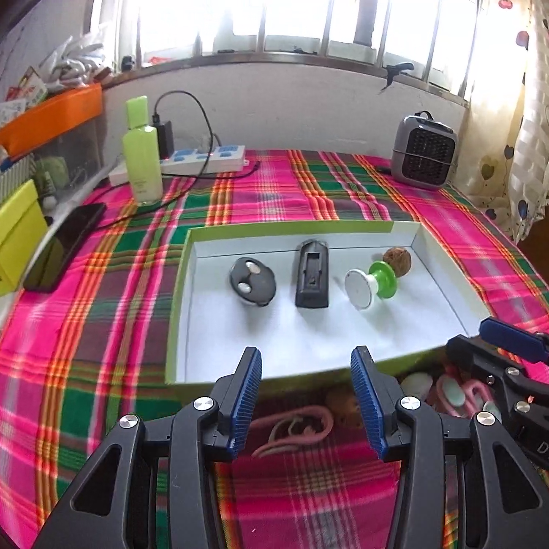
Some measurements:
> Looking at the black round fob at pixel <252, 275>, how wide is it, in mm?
approx. 40 millimetres
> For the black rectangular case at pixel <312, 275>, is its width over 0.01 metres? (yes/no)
yes
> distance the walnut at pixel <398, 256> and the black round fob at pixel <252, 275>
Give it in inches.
approx. 5.1 inches
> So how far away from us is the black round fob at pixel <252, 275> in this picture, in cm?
approx. 20.4 centimetres
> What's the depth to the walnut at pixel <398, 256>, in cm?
approx. 22.7 centimetres
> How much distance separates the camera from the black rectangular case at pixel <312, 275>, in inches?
approx. 8.1 inches
